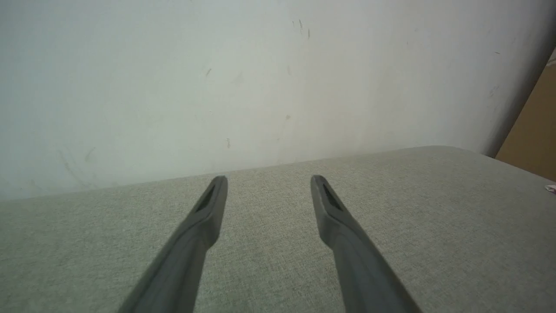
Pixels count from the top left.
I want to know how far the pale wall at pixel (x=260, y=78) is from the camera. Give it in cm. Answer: 38.9
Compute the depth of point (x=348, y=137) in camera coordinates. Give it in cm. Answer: 53.6
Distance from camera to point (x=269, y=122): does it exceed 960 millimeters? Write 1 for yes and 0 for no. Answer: 0
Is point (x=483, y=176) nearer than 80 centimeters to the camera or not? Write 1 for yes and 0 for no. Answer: 1
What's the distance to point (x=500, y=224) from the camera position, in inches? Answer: 8.8
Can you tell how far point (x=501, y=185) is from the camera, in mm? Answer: 318
